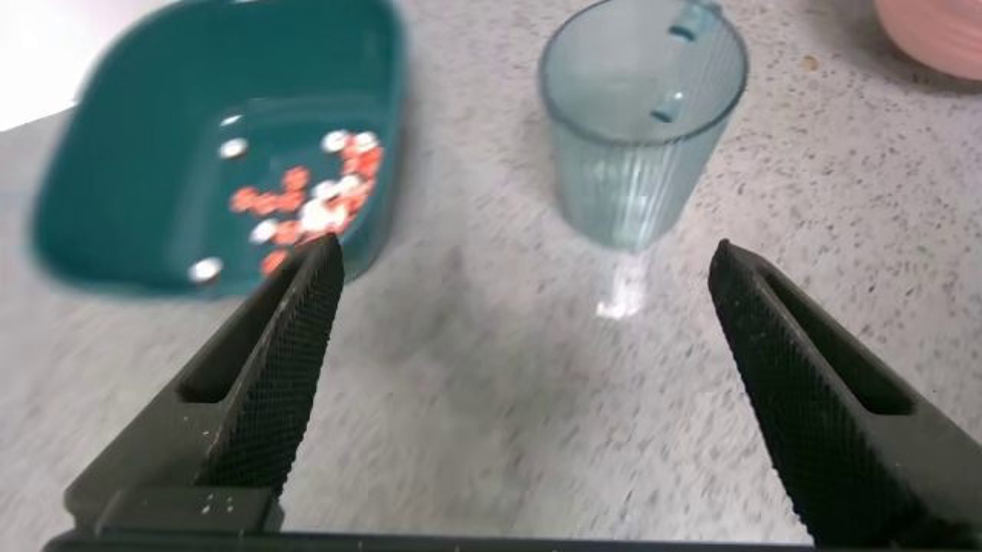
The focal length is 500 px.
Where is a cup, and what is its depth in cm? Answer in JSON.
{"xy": [642, 63], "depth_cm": 24.0}
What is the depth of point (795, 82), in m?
0.308
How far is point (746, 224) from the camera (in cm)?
27.8
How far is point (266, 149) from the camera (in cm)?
36.3
